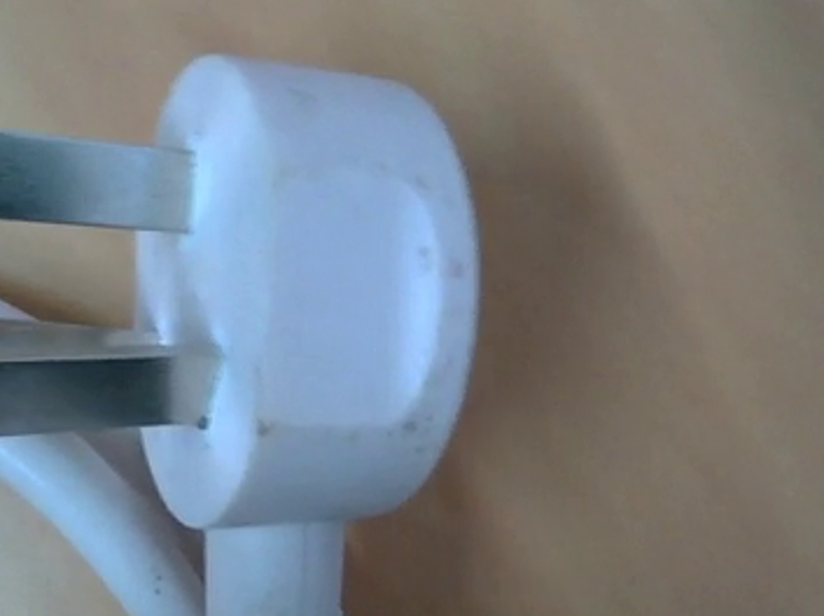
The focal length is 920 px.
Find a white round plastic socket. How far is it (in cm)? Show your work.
Pixel: (323, 269)
Edges: (308, 68), (308, 521)
Apparent size = 521 - 68 = 453 px
True size ≈ 3.3 cm
Depth = focal length × true size / apparent size = 920 × 3.3 / 453 = 6.7 cm
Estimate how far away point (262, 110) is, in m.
0.064
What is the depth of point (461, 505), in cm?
9.6
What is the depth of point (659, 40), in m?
0.092
